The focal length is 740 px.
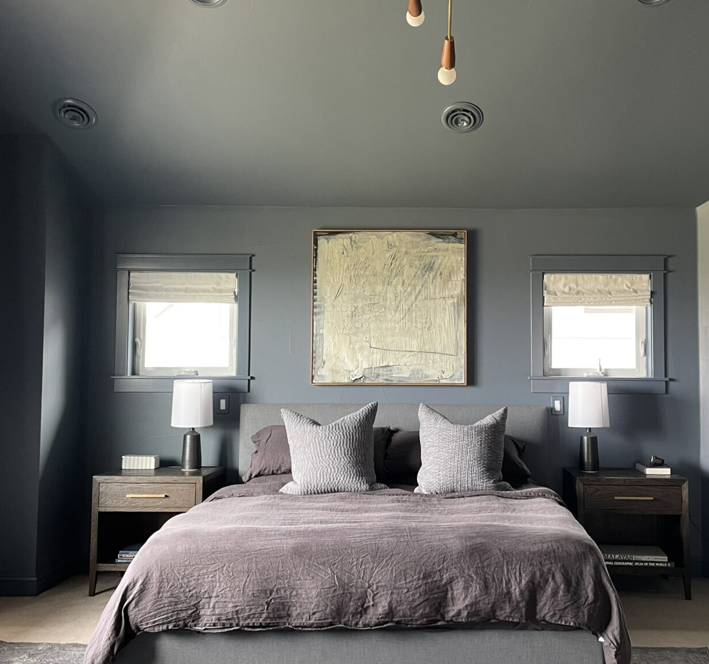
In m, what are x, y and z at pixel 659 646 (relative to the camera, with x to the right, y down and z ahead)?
(1.37, 1.42, 3.39)

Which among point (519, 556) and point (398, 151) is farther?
point (398, 151)

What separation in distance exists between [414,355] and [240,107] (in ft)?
6.11

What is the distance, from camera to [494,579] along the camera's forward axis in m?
2.78

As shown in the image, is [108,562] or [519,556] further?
[108,562]

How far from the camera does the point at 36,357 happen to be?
4.28 m

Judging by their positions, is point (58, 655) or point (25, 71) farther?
point (25, 71)

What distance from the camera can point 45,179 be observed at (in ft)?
14.1

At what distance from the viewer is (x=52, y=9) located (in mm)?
3492

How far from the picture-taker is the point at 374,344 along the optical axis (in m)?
4.80

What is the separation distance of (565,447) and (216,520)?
97.1 inches

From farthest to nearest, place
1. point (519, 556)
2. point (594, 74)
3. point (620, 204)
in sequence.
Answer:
point (620, 204) → point (594, 74) → point (519, 556)

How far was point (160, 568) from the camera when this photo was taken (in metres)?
2.82

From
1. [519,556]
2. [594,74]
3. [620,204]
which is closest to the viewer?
[519,556]

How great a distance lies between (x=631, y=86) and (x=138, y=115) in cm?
267

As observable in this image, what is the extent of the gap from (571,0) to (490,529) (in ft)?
7.85

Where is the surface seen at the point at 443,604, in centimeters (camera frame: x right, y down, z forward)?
(33, 100, 277)

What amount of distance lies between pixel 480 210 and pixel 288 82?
160 cm

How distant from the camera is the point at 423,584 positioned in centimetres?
278

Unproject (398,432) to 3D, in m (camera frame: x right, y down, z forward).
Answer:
(0.27, 0.61, 4.59)

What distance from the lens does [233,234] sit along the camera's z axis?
4.92 meters

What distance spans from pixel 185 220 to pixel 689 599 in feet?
12.4

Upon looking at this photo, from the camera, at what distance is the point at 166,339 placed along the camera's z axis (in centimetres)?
495
